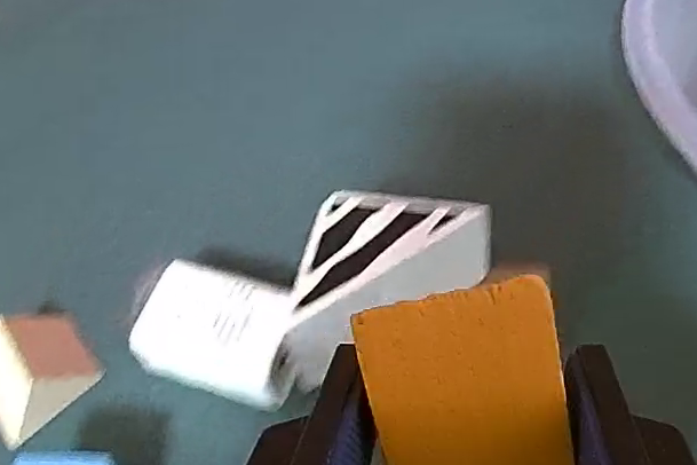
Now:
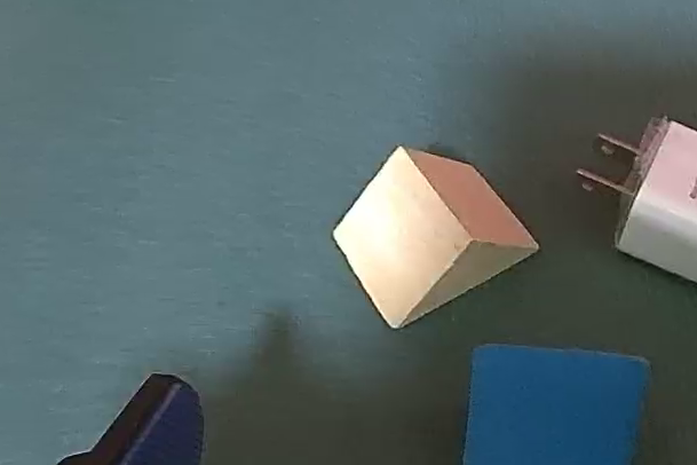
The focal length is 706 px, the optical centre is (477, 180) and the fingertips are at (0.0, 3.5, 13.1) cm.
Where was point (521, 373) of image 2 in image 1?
out of view
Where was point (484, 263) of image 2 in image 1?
[57, 395]
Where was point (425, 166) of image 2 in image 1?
[14, 328]
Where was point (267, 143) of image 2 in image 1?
out of view
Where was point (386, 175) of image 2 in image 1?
out of view
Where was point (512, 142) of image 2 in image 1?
[100, 288]
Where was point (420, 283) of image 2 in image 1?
[17, 417]
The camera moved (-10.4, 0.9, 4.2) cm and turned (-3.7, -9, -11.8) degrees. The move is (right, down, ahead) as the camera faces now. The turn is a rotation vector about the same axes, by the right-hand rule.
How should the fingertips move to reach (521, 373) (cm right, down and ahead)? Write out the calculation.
Match in image 1: out of view, so can't triangulate
Depth by eye ≈ 11.6 cm
Right of the camera = (x - centre x) × depth / focal length = (521 - 477) × 11.6 / 706 = 0.7 cm
Down from the camera = (y - centre y) × depth / focal length = (373 - 180) × 11.6 / 706 = 3.2 cm
Offset = (right, down, depth) - fingertips = (0.7, 3.2, 11.6) - (0.0, 3.5, 13.1) = (0.7, -0.3, -1.5) cm
Is that point where the fingertips would close? yes
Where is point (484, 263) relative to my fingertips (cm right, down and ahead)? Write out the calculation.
Match in image 1: (57, 395)
Lens distortion: too large to triangulate
Depth by eye ≈ 15.0 cm
Right of the camera = (x - centre x) × depth / focal length = (484 - 477) × 15.0 / 706 = 0.1 cm
Down from the camera = (y - centre y) × depth / focal length = (263 - 180) × 15.0 / 706 = 1.8 cm
Offset = (right, down, depth) - fingertips = (0.1, 1.8, 15.0) - (0.0, 3.5, 13.1) = (0.1, -1.7, 1.9) cm
Is that point where the fingertips would close? no
